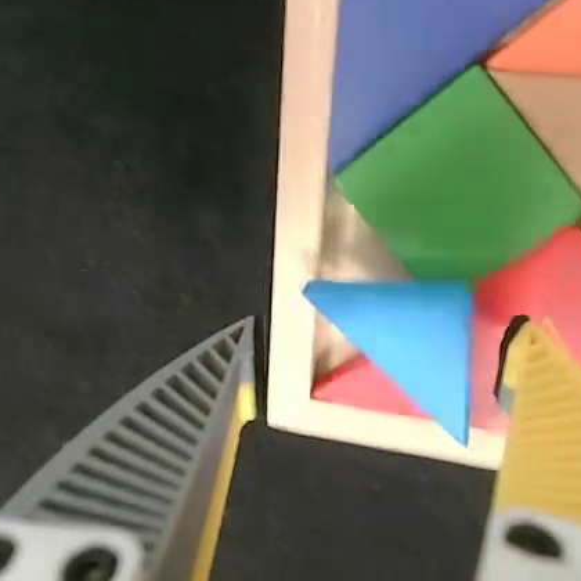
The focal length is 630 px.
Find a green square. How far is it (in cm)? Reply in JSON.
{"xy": [458, 190], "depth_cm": 12.3}
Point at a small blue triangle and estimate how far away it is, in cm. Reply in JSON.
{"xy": [410, 325], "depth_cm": 12.0}
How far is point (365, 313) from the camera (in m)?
0.123
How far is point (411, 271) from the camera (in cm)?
13.1
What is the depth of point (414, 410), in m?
0.145
